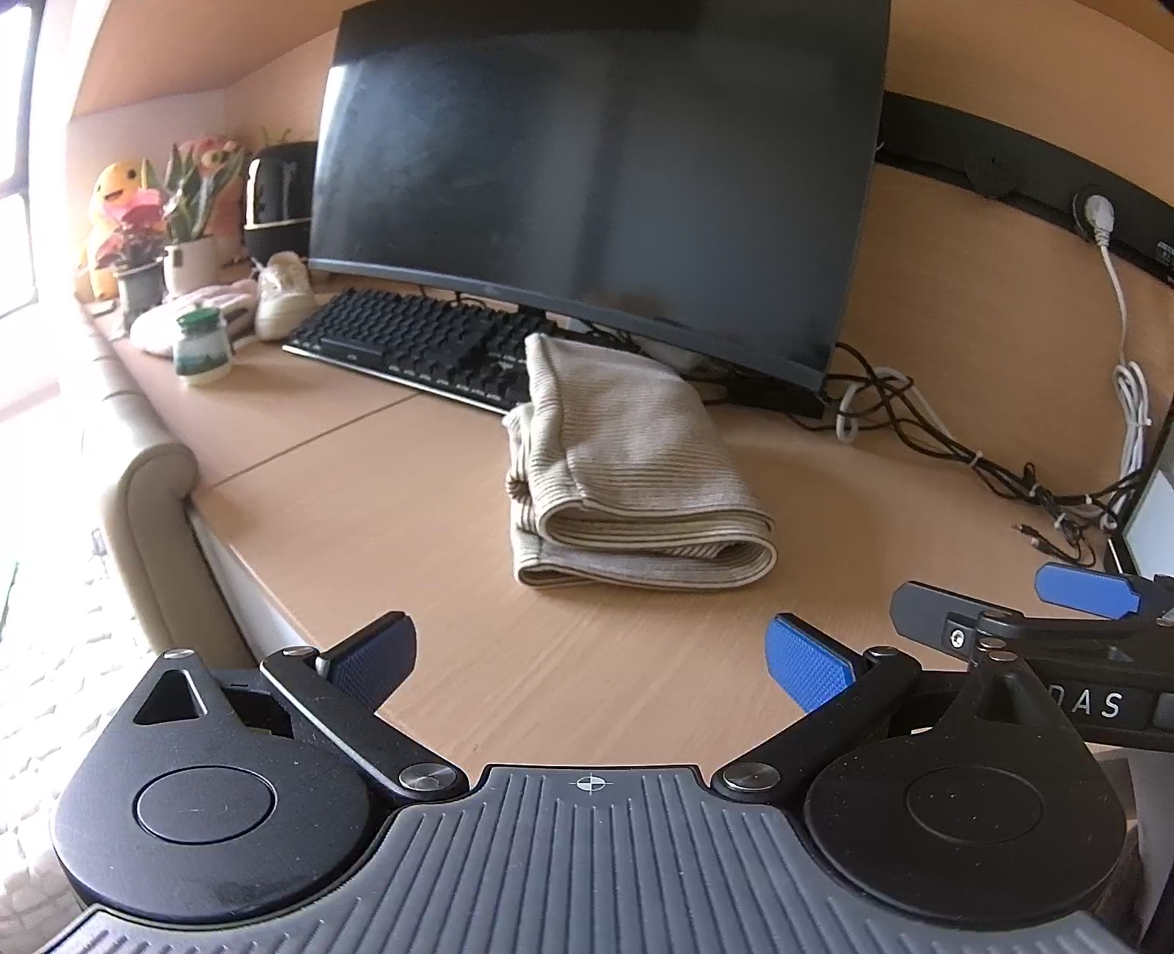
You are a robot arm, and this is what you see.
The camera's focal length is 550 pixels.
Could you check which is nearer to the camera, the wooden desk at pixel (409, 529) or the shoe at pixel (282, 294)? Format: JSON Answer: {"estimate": "wooden desk"}
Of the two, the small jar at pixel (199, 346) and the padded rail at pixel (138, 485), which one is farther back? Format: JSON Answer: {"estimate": "small jar"}
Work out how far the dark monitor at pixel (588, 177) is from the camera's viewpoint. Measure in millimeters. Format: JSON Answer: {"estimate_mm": 462}
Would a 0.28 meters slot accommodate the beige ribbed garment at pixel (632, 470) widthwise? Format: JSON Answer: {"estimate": true}
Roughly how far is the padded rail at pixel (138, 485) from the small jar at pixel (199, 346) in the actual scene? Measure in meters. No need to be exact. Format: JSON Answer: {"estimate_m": 0.33}
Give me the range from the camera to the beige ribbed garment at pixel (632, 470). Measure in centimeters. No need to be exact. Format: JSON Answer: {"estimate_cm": 34}
